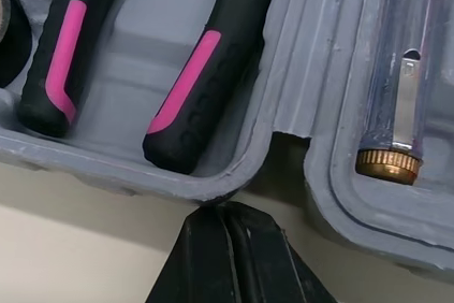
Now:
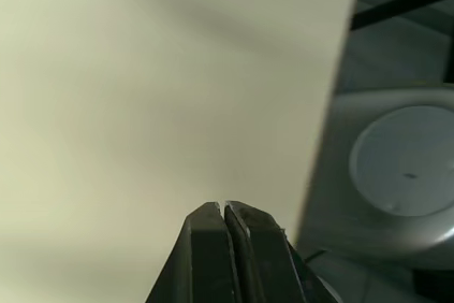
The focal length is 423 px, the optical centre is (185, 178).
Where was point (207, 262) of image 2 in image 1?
on the gripper
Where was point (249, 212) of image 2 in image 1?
on the gripper
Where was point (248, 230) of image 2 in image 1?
on the gripper
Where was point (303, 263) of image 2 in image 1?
on the gripper
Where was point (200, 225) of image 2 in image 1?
on the gripper
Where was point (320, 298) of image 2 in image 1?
on the gripper
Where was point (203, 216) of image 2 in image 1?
on the gripper
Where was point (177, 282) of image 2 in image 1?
on the gripper
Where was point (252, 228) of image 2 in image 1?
on the gripper
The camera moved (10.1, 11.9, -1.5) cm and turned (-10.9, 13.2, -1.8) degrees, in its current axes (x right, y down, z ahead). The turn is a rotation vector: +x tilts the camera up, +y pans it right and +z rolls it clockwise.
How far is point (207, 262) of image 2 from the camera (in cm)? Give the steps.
In image 1: it moves with the camera, so can't triangulate
Depth ≈ 6.9 cm
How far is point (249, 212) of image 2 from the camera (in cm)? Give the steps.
In image 1: it moves with the camera, so can't triangulate
Depth ≈ 8.2 cm
